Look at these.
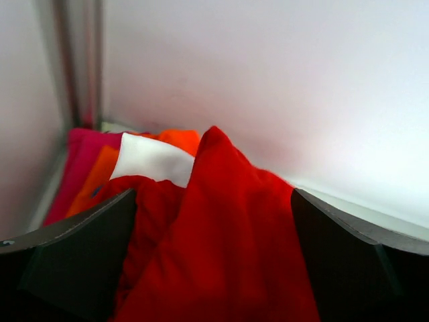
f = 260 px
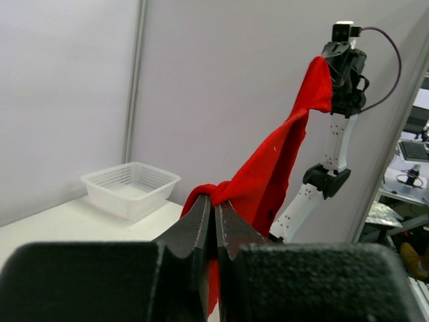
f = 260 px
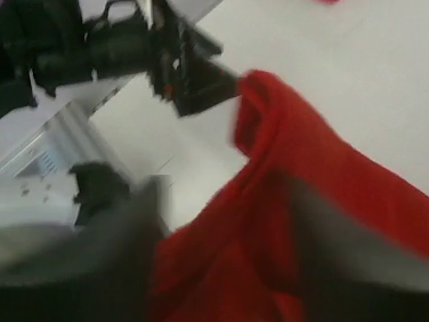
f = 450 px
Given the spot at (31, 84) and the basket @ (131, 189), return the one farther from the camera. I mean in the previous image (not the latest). the basket @ (131, 189)
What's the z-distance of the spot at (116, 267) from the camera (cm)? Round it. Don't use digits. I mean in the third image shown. nine centimetres
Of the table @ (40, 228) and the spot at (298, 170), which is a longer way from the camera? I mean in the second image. the spot at (298, 170)
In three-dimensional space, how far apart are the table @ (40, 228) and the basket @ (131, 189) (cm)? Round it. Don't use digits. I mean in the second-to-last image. forty-two centimetres
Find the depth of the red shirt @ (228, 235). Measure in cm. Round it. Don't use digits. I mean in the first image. eleven centimetres
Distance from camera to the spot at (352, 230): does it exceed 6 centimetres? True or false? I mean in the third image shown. true
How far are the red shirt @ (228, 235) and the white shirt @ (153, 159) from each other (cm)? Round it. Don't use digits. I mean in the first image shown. seven centimetres
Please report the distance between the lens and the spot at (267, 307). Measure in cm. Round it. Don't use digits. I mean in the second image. three centimetres
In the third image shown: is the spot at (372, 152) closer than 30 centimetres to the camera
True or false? false
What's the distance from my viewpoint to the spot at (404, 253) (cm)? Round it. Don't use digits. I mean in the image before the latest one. two hundred eighteen centimetres
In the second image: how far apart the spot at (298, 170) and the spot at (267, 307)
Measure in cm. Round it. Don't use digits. one hundred centimetres
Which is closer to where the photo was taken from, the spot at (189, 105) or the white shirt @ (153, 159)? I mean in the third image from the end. the white shirt @ (153, 159)
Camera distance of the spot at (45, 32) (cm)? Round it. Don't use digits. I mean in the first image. sixteen centimetres
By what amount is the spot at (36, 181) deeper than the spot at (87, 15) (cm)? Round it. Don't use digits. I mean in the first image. five centimetres
